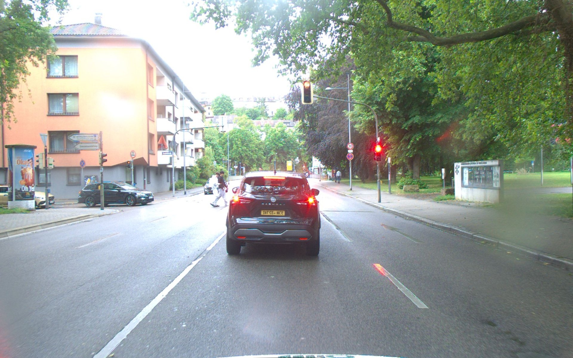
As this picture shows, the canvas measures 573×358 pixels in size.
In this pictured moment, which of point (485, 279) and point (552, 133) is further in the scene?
point (552, 133)

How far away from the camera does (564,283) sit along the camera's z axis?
714cm

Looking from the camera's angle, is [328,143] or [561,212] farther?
[328,143]

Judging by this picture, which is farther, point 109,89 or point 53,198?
point 109,89

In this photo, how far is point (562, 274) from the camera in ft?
25.4

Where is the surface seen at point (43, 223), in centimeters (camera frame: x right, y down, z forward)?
(-839, 154, 1630)

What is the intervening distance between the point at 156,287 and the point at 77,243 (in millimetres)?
6366

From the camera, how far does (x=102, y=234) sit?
13.5 metres

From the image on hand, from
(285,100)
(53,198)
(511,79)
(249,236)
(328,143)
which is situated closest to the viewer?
(249,236)

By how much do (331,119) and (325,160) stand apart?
12069 millimetres

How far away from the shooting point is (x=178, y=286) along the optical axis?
6632mm

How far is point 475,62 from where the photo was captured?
60.3 feet

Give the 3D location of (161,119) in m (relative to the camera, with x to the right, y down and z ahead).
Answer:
(-11.62, -4.83, 43.20)

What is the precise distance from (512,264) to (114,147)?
111ft

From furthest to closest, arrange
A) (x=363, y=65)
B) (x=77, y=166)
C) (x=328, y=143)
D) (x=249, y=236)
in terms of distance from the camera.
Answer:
(x=328, y=143), (x=77, y=166), (x=363, y=65), (x=249, y=236)

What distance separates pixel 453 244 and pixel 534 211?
6.00 metres

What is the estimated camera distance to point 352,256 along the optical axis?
9.37 meters

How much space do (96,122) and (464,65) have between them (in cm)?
2761

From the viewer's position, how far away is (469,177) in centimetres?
2346

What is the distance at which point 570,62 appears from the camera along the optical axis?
12.6 metres

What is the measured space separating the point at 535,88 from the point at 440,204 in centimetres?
663

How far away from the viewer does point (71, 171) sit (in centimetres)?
3775

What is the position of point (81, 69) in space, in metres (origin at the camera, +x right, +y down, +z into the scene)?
(-16.18, -7.85, 37.14)
